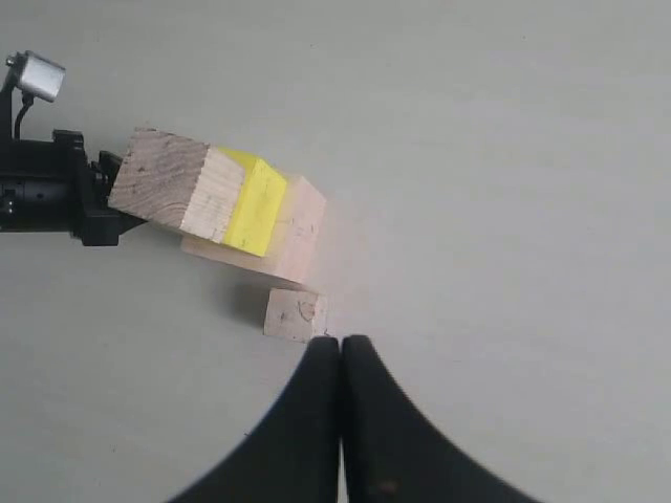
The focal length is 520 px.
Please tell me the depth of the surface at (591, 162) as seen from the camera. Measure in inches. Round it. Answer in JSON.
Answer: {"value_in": 16}
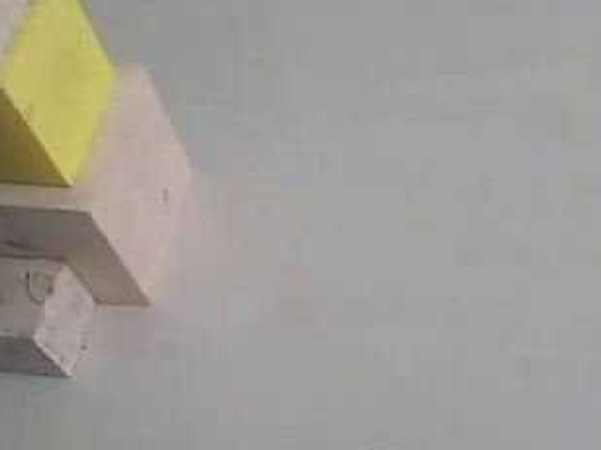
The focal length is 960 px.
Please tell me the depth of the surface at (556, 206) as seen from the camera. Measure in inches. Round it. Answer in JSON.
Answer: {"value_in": 17}
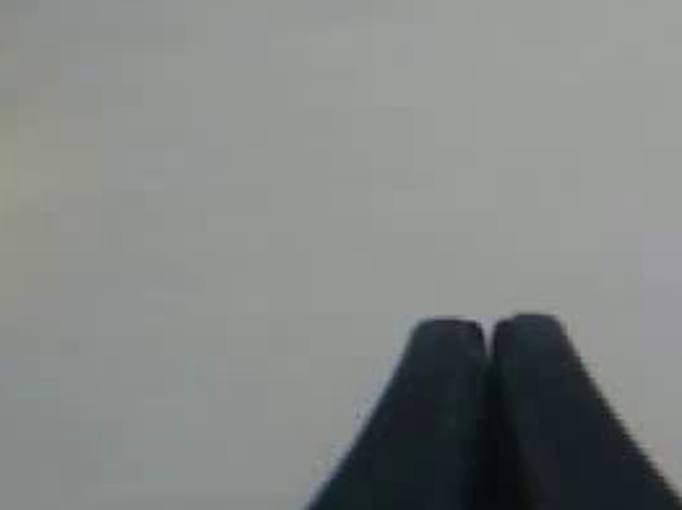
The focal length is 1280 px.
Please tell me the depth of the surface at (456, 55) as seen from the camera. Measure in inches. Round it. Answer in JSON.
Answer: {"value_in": 21}
